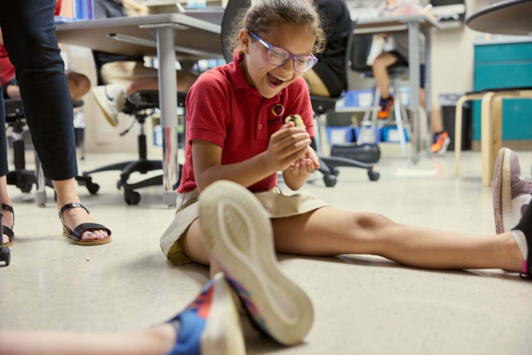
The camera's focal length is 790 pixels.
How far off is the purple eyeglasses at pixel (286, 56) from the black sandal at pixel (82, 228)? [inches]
23 in

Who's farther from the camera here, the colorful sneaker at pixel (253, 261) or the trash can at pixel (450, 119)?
the trash can

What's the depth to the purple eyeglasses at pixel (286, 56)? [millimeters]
1331 mm

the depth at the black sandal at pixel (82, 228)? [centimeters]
162 cm

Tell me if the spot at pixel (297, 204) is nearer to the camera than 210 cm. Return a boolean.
true

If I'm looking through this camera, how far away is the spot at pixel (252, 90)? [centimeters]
142 cm

